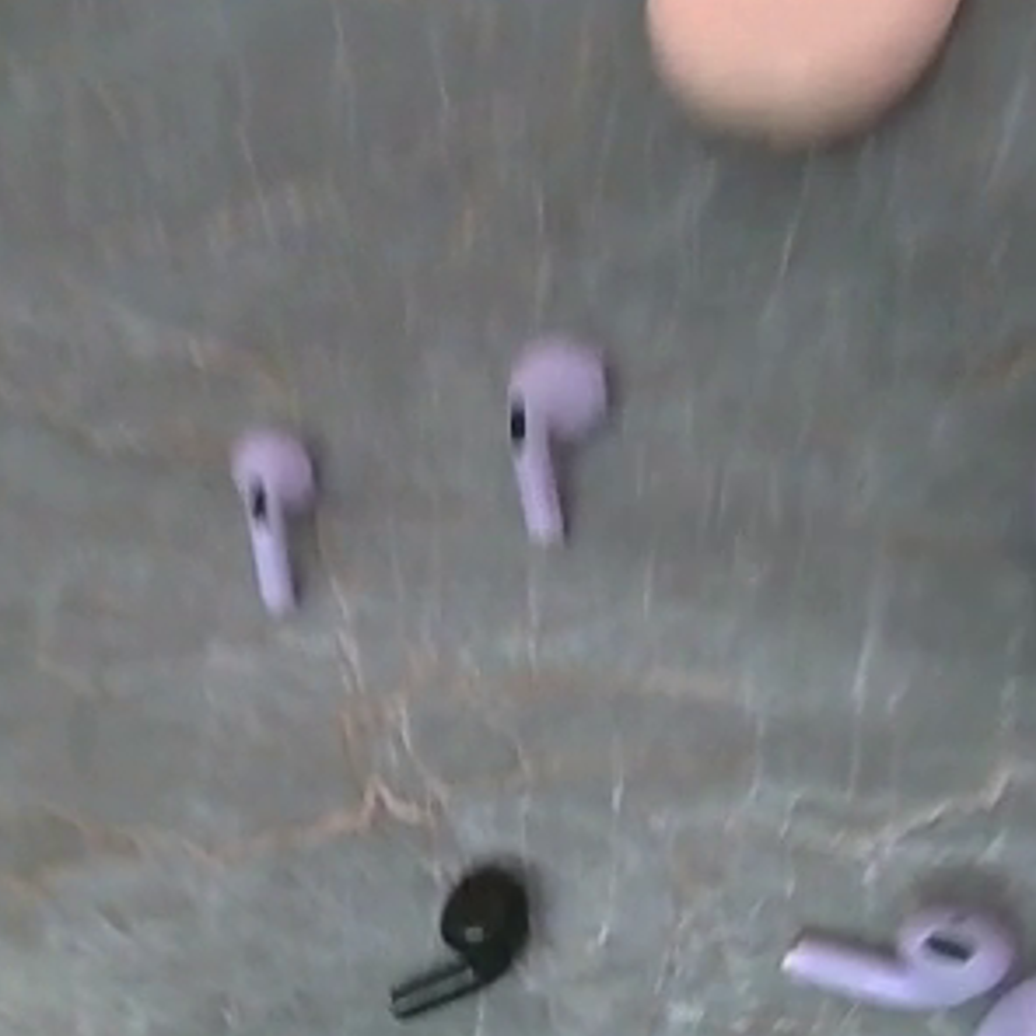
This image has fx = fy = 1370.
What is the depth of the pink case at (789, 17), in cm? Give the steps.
Actual size ≈ 4.7 cm
Edge pixels: (649, 17), (953, 17)
Apparent size = 953 - 649 = 304 px
Depth = focal length × actual size / apparent size = 1370 × 4.7 / 304 = 21.2 cm
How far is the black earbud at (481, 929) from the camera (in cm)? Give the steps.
Actual size ≈ 2.8 cm
Edge pixels: (434, 1010), (516, 871)
Apparent size = √((516 - 434)² + (1010 - 871)²) = 161 px
Depth = focal length × actual size / apparent size = 1370 × 2.8 / 161 = 23.8 cm
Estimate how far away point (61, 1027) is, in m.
0.274
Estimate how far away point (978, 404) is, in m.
0.206
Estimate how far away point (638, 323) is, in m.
0.232
